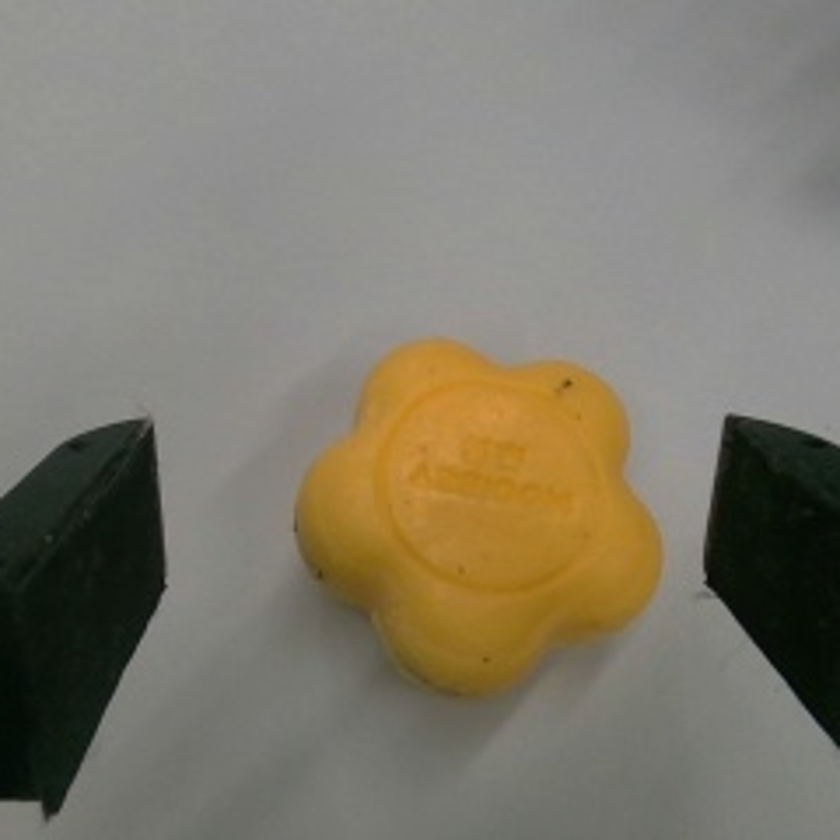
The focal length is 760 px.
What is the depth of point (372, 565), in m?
0.124
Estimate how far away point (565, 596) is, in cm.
12.1
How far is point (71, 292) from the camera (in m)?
0.182
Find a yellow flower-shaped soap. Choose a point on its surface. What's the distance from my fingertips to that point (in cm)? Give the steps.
Where the fingertips would meet: at (426, 463), depth ≈ 11.2 cm
Yellow flower-shaped soap: at (477, 530), depth ≈ 12.4 cm
Ahead = object depth − fingertip depth = 12.4 − 11.2 = 1.2 cm
Right of the fingertips ≈ 1.0 cm
Down from the fingertips ≈ 1.2 cm
Total distance = √(ahead² + right² + down²) = √(1.2² + 1.0² + 1.2²) = 2.0 cm
